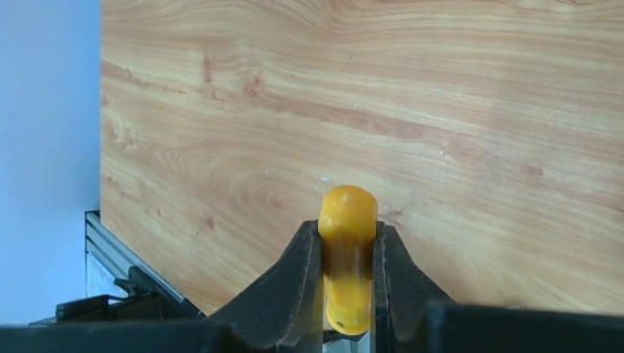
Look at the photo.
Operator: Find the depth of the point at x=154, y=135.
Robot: 63.1 centimetres or so.
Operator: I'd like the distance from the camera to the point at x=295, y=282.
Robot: Roughly 9.4 centimetres from the viewpoint.
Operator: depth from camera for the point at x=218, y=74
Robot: 50.2 centimetres or so.
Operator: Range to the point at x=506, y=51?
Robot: Roughly 26.8 centimetres.
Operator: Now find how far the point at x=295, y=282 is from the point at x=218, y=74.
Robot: My estimate is 43.7 centimetres.
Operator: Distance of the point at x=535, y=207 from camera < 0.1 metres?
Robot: no
